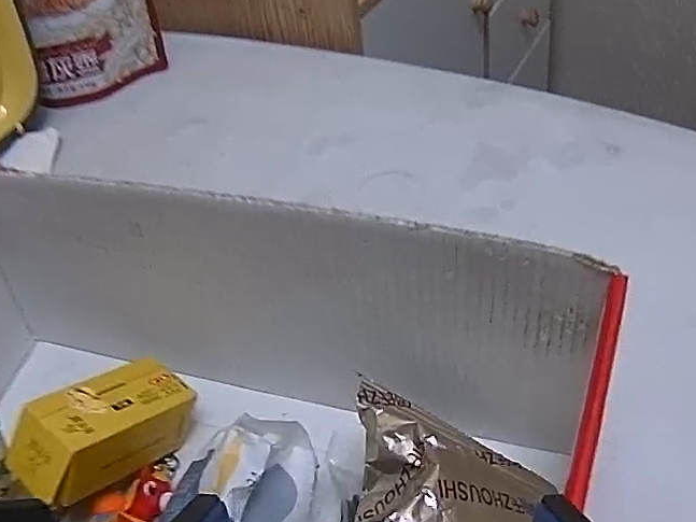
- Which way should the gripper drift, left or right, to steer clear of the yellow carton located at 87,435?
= right
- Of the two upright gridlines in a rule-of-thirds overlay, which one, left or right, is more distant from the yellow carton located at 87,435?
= right
